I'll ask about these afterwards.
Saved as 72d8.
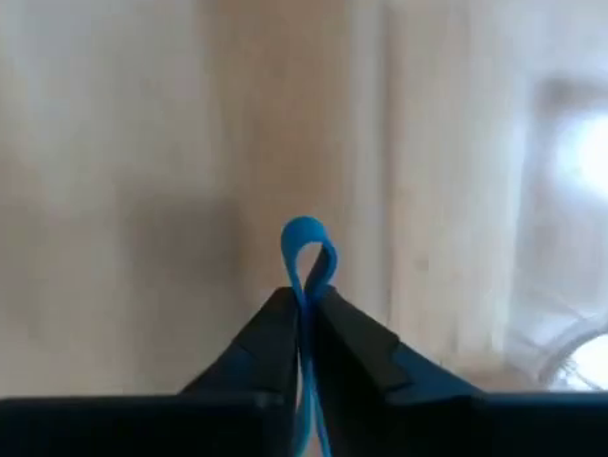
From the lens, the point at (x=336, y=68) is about 10.8 centimetres away.
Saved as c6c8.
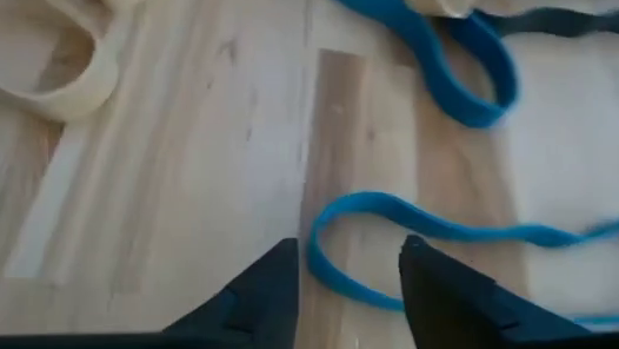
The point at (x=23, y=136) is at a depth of 13.4 centimetres.
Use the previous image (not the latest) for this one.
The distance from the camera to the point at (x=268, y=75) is 10.4 centimetres.
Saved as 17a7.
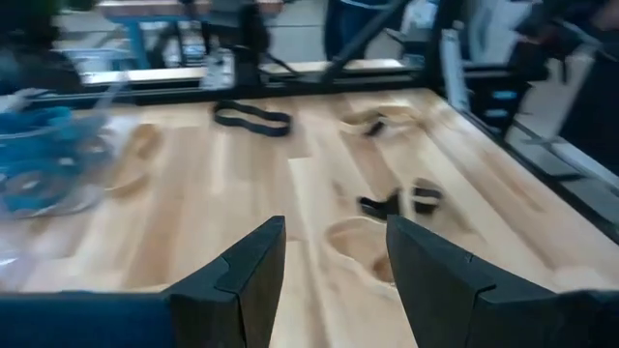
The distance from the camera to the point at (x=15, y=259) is 29.2 centimetres.
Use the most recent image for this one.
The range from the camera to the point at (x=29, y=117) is 41.7 centimetres.
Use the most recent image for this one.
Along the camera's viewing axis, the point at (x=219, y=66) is 63.4 centimetres out.
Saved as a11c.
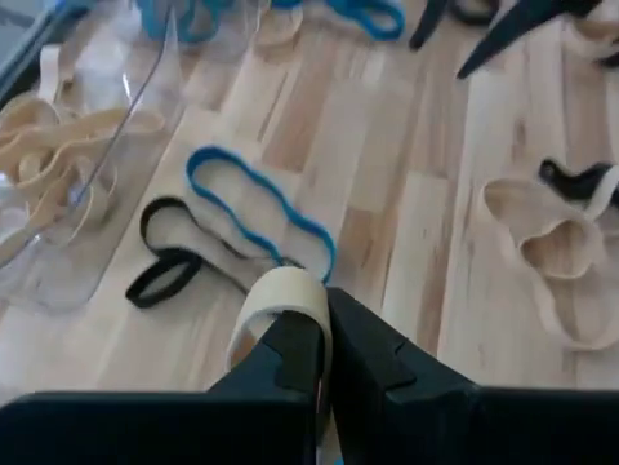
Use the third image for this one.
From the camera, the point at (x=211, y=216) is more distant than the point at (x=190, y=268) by 5.2 centimetres.
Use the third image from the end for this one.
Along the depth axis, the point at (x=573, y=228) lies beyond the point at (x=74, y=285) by 3.5 centimetres.
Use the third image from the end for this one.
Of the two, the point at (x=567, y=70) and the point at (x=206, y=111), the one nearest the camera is the point at (x=206, y=111).
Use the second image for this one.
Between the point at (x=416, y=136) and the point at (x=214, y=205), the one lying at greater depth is the point at (x=416, y=136).
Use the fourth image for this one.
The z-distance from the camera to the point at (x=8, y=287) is 29.6 centimetres.
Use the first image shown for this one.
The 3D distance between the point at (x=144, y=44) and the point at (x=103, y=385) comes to 9.1 centimetres.
